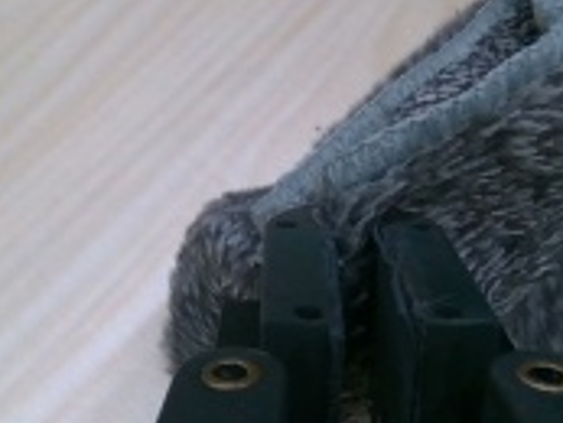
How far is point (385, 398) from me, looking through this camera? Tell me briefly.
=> From where the picture was taken, point (385, 398) is about 3.5 in away.
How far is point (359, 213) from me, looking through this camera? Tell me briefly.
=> From where the picture was taken, point (359, 213) is about 4.1 in away.
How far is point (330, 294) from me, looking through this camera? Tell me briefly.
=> From where the picture was taken, point (330, 294) is about 3.3 in away.
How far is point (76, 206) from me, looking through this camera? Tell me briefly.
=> From where the picture was taken, point (76, 206) is about 8.2 in away.
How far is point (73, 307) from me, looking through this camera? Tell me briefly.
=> From where the picture was taken, point (73, 307) is about 7.5 in away.
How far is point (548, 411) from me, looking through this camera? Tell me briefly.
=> From where the picture was taken, point (548, 411) is about 2.6 in away.
